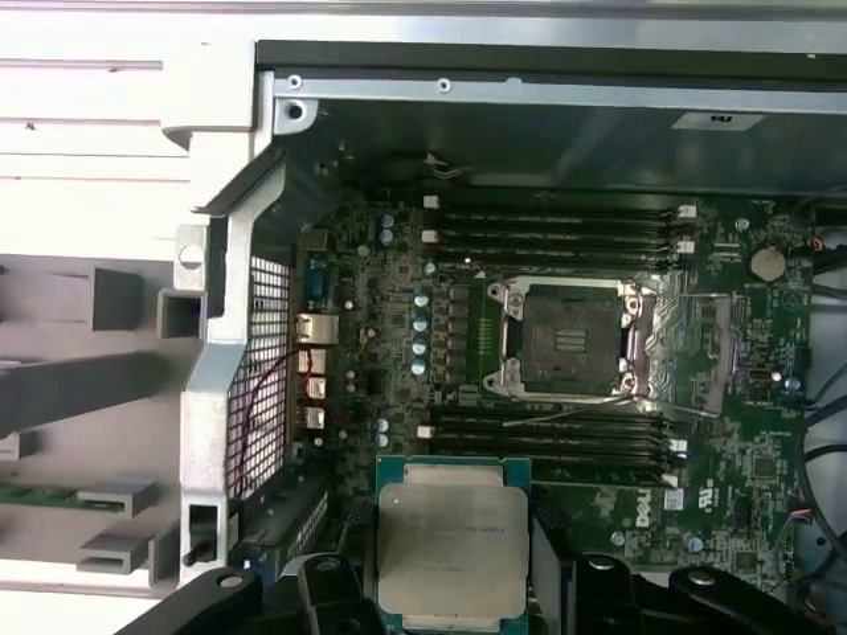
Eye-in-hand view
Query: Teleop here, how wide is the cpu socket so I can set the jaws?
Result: I'd estimate 3.3 inches.
